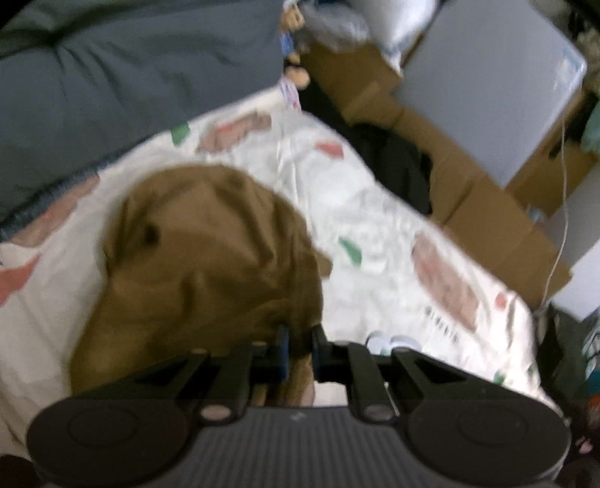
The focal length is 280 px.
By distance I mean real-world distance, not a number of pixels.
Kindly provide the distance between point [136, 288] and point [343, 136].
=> About 66.2 cm
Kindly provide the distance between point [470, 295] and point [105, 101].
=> About 77.7 cm
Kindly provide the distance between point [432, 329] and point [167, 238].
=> About 42.9 cm
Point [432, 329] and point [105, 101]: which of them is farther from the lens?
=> Point [432, 329]
